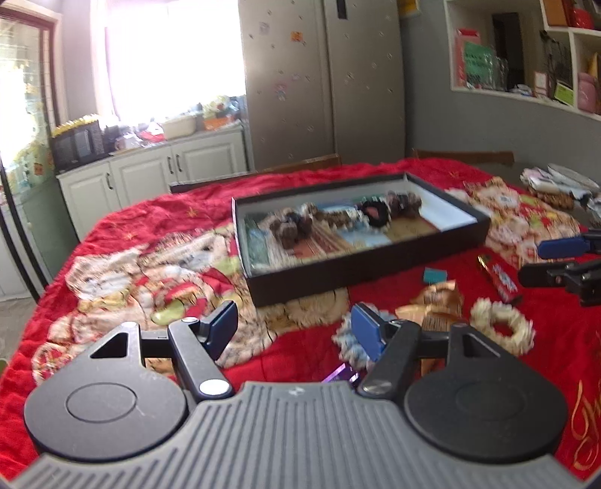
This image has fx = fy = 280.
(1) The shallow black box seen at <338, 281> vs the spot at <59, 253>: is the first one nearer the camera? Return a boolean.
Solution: True
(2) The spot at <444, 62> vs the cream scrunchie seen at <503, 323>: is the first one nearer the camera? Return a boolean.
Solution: False
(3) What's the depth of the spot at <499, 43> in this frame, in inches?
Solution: 35.1 in
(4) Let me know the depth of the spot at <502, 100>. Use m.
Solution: 0.857 m
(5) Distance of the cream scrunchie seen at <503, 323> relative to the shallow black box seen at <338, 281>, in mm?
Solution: 175 mm
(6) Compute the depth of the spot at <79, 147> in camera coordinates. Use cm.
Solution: 135.6 cm
